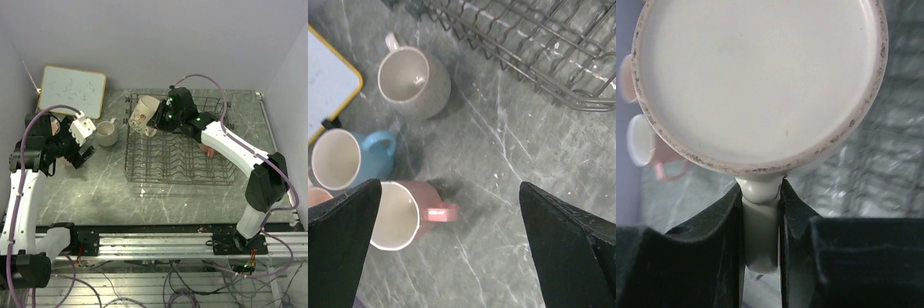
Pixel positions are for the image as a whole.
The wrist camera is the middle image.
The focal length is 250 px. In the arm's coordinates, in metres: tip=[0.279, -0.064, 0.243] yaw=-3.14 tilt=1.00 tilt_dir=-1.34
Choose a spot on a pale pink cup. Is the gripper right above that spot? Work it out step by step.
Pale pink cup: at (312, 201)
Going straight down, the gripper lands at: (507, 182)
Error right in the picture ≈ -0.284 m
Error up in the picture ≈ -0.030 m
Picture right, in the arm's axes = (cos(yaw), sin(yaw)) = (cos(-3.14), sin(-3.14)) = (-1.000, -0.002)
Picture up, in the arm's axes = (-sin(yaw), cos(yaw)) = (0.002, -1.000)
Move = error right × picture right + error up × picture up = -0.284 × (-1.000, -0.002) + (-0.030) × (0.002, -1.000) = (0.284, 0.031) m
Goal = tip + move = (0.279, -0.064) + (0.284, 0.031) = (0.563, -0.033) m
Length of the move = √(0.284² + 0.031²) = 0.286 m
Lined up (within 0.02 m)? 0.286 ≥ 0.02, so no
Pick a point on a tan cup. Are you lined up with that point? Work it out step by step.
Tan cup: at (410, 80)
Going straight down, the gripper lands at: (507, 182)
Error right in the picture ≈ -0.144 m
Error up in the picture ≈ 0.160 m
Picture right, in the arm's axes = (cos(yaw), sin(yaw)) = (cos(-3.14), sin(-3.14)) = (-1.000, -0.002)
Picture up, in the arm's axes = (-sin(yaw), cos(yaw)) = (0.002, -1.000)
Move = error right × picture right + error up × picture up = -0.144 × (-1.000, -0.002) + 0.160 × (0.002, -1.000) = (0.144, -0.160) m
Goal = tip + move = (0.279, -0.064) + (0.144, -0.160) = (0.423, -0.224) m
Length of the move = √(0.144² + (-0.160)²) = 0.215 m
Lined up (within 0.02 m)? 0.215 ≥ 0.02, so no
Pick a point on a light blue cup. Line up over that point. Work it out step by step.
Light blue cup: at (350, 157)
Going straight down, the gripper lands at: (507, 182)
Error right in the picture ≈ -0.239 m
Error up in the picture ≈ 0.038 m
Picture right, in the arm's axes = (cos(yaw), sin(yaw)) = (cos(-3.14), sin(-3.14)) = (-1.000, -0.002)
Picture up, in the arm's axes = (-sin(yaw), cos(yaw)) = (0.002, -1.000)
Move = error right × picture right + error up × picture up = -0.239 × (-1.000, -0.002) + 0.038 × (0.002, -1.000) = (0.239, -0.038) m
Goal = tip + move = (0.279, -0.064) + (0.239, -0.038) = (0.518, -0.102) m
Length of the move = √(0.239² + (-0.038)²) = 0.242 m
Already lined up (within 0.02 m)? 0.242 ≥ 0.02, so no
